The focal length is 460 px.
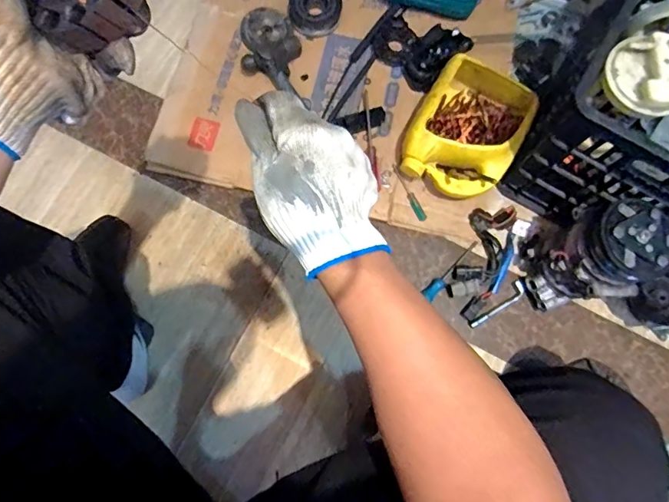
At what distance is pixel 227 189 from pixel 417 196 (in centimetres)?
35.3

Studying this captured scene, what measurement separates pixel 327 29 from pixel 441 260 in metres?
0.522

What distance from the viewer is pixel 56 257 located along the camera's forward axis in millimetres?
421

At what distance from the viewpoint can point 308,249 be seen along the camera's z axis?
1.026 ft

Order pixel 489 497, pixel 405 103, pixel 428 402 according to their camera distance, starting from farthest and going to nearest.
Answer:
1. pixel 405 103
2. pixel 428 402
3. pixel 489 497

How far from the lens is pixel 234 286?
31.77 inches

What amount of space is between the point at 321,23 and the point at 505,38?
15.00 inches

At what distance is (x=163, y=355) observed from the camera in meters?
0.767

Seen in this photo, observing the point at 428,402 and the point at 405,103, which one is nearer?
the point at 428,402

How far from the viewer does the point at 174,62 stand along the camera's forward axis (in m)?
0.913

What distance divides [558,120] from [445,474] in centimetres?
58.5

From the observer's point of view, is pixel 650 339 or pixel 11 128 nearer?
pixel 11 128

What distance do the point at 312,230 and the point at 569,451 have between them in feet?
0.773

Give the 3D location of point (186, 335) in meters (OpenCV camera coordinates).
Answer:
(-0.254, 0.146, 0.781)

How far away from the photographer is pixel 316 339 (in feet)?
2.579

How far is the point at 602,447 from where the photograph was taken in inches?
12.64

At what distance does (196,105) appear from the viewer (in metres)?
0.864

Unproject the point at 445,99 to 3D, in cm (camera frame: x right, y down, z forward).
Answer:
(21.3, -29.2, 88.7)

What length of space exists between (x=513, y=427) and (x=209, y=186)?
2.316 ft

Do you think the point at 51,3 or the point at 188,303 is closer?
the point at 51,3

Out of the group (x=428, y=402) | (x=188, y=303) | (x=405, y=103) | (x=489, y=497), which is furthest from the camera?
(x=405, y=103)

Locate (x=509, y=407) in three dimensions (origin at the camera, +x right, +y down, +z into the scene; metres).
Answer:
(0.102, 0.091, 0.268)

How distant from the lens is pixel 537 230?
0.851 meters
